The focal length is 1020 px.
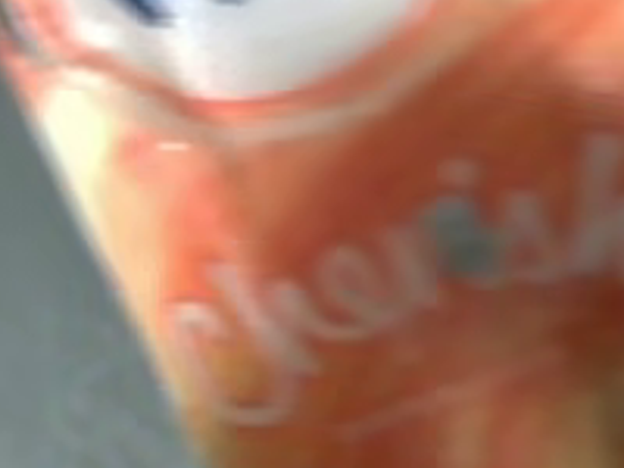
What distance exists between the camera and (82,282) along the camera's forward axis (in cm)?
12.7

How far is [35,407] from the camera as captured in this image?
0.434ft

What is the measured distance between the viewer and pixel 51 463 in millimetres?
133

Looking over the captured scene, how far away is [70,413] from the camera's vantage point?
131mm

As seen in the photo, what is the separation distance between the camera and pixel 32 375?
0.132 metres
